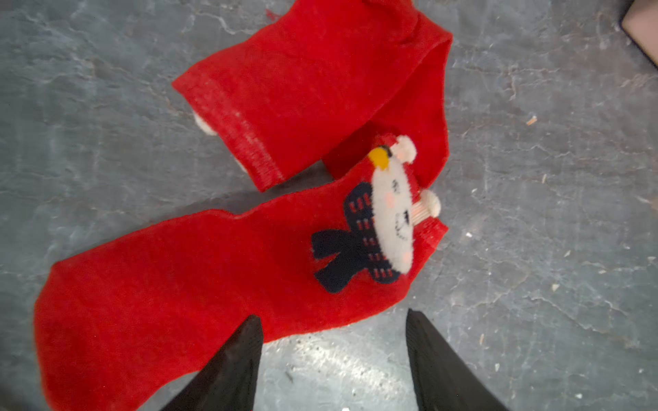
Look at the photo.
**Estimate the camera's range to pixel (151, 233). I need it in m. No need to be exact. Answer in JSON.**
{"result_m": 0.12}

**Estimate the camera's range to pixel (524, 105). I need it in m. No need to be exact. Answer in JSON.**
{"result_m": 0.16}

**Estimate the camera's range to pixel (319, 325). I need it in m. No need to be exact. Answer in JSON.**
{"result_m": 0.13}

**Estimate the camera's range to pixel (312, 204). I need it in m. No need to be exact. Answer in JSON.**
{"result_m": 0.10}

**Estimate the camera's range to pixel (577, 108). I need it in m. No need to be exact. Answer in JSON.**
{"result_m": 0.17}

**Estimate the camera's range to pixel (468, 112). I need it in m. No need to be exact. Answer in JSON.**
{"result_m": 0.16}

